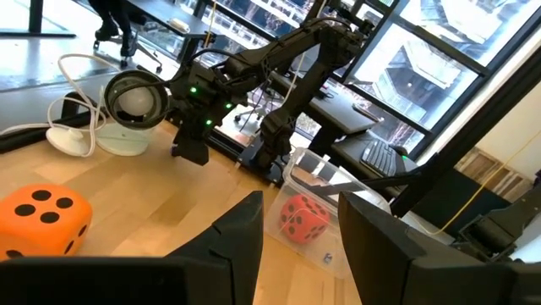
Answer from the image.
### In which direction and by how much should the end effector translate sideways to align with the orange die @ (46, 212)?
Options: right: 27 cm | left: 27 cm
left: 27 cm

### Tell me whether the orange die @ (46, 212) is above or below the gripper axis in the wrist view, and how far.
Options: down: 11 cm | up: 11 cm
down: 11 cm

### The orange die @ (46, 212): still ahead of the fingertips after they advance 10 cm in the direction they face?
Options: Yes | No
Yes

